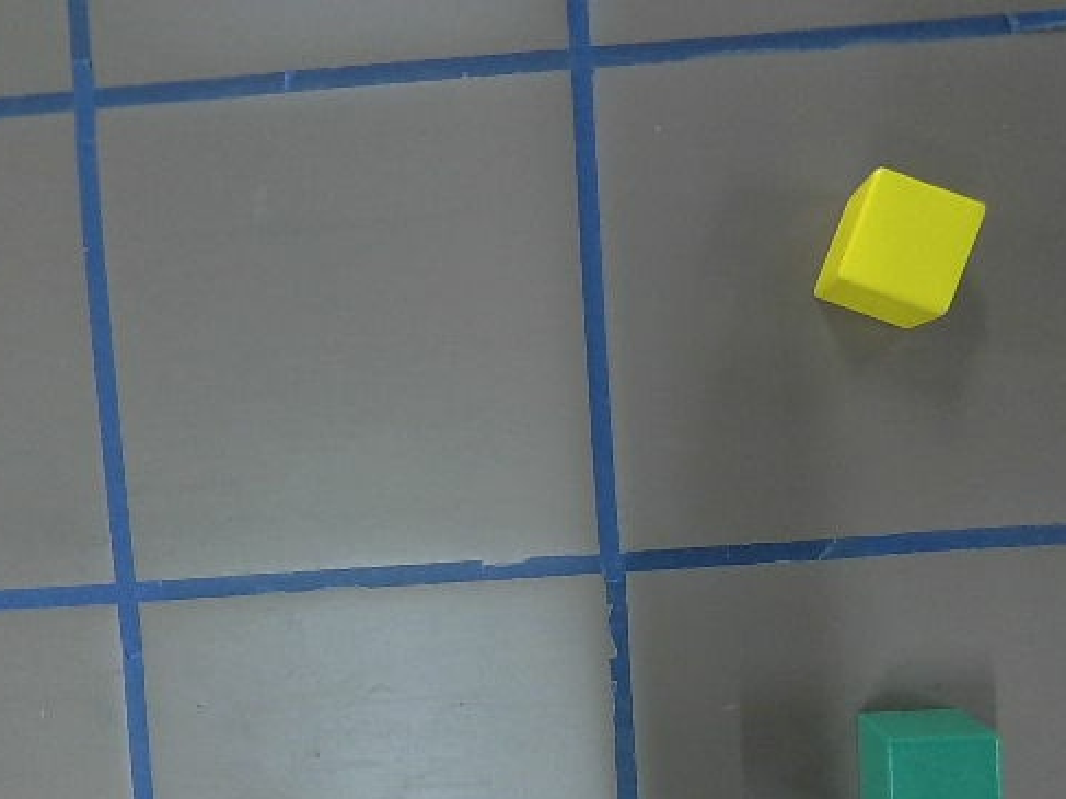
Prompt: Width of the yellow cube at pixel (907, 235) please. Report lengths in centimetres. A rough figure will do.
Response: Just about 5 centimetres.

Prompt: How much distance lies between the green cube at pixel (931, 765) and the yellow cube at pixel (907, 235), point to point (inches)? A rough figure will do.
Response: Best guess: 9 inches.

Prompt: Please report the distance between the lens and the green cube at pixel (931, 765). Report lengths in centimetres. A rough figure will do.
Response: That's 44 centimetres.

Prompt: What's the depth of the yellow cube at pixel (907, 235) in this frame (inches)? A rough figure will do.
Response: Close to 17 inches.

